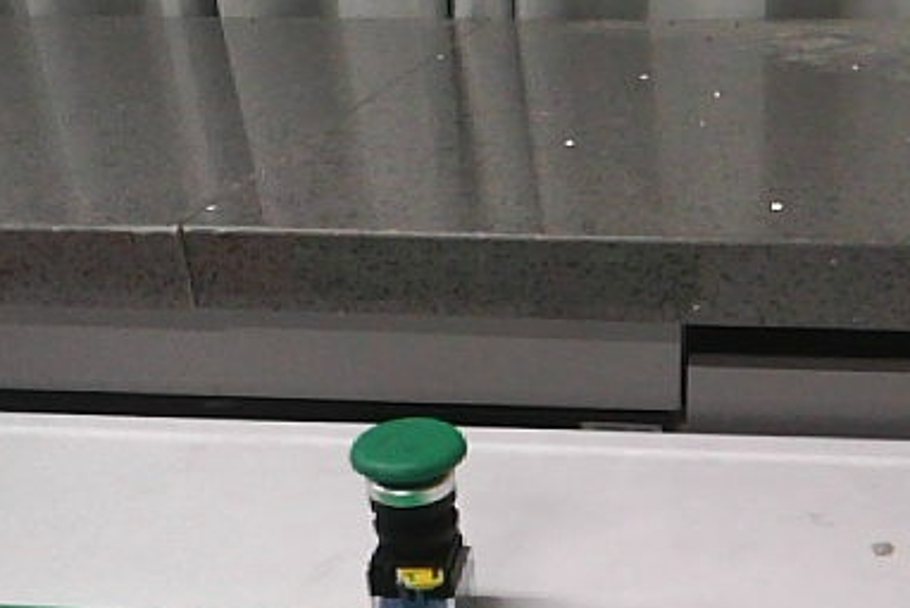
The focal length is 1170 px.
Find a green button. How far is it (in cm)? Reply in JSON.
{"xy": [415, 449], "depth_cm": 38.6}
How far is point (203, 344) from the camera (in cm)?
56.7
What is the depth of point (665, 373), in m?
0.55
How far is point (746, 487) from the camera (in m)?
0.51
